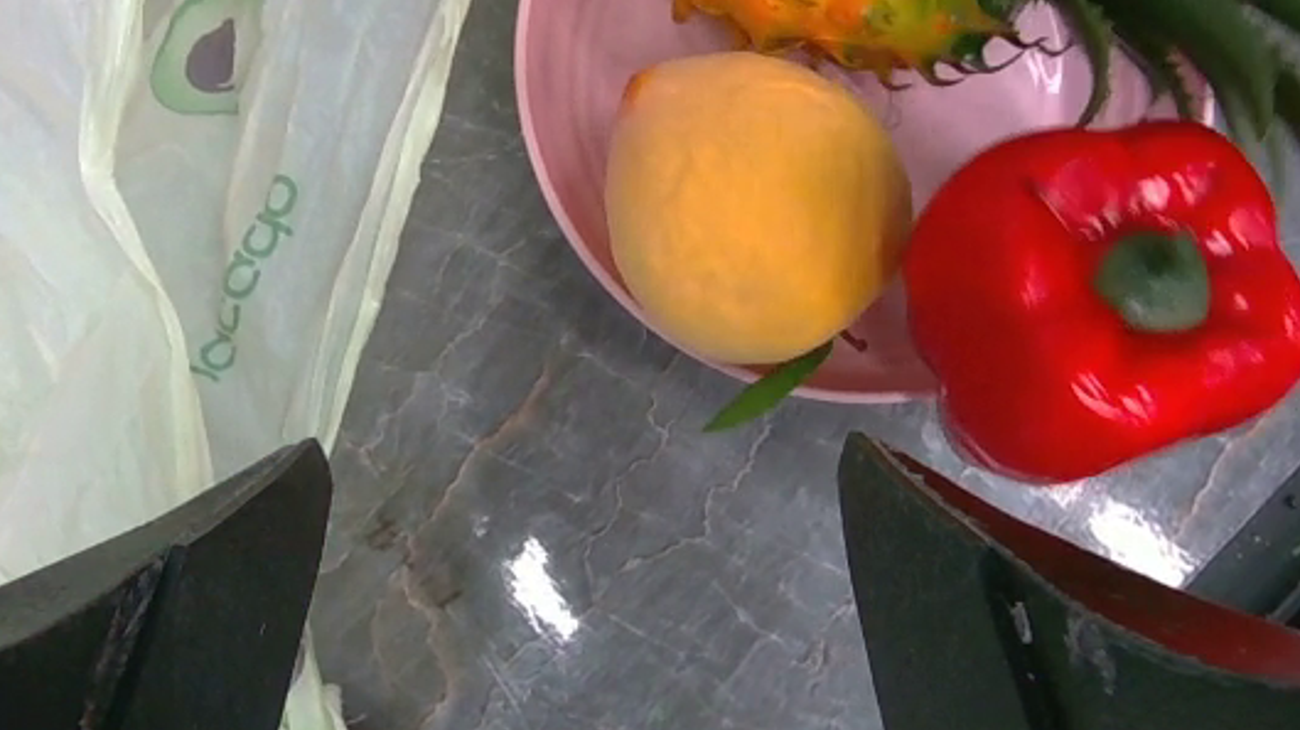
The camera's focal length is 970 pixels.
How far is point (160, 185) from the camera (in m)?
0.305
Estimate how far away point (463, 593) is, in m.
0.293
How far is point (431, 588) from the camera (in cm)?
29.3
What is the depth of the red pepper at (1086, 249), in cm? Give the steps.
True size ≈ 6.6 cm
Edges: (1046, 133), (1157, 448)
Size in pixels = √((1157 − 1046)² + (448 − 133)²) = 334 px
Depth = focal length × true size ÷ size in pixels = 970 × 6.6 ÷ 334 = 19.2 cm
